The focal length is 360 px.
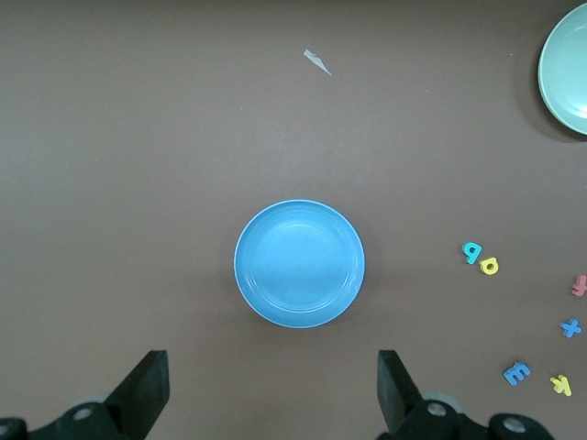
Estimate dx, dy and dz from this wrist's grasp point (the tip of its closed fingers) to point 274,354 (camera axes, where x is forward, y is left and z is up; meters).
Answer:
(0.410, 0.025, -0.149)

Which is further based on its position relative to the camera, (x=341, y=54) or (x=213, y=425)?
(x=213, y=425)

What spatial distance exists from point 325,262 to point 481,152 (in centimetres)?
29.6

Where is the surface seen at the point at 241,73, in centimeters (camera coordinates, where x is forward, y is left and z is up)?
(54.3, 8.4, 23.1)

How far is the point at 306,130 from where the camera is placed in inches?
21.57

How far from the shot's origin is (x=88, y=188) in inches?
22.08

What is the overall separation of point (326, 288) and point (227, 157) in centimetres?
25.6

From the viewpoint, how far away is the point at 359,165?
550mm

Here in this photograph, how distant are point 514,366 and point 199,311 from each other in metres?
0.512

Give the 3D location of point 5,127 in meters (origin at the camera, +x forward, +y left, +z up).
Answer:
(0.556, 0.458, 0.152)

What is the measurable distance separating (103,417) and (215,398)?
537 millimetres

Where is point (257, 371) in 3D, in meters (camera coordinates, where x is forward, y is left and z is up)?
(0.577, 0.064, -0.241)

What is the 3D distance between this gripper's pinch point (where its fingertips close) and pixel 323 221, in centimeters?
39.4

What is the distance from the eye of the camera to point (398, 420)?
0.118 meters

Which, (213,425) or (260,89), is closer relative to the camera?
(260,89)

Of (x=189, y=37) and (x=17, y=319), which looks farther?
(x=17, y=319)

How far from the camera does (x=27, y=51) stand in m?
0.547

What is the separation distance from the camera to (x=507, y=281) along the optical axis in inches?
21.98

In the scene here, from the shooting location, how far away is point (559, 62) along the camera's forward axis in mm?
530

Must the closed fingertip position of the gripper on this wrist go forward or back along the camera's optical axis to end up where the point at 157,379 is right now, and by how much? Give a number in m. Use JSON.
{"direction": "back", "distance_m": 0.026}

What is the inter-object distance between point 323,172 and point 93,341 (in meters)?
0.464

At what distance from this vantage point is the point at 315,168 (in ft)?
1.810

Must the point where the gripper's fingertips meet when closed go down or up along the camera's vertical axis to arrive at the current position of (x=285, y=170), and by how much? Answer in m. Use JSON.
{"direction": "up", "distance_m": 0.145}

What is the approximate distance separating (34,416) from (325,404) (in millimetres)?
484

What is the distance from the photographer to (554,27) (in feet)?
1.740
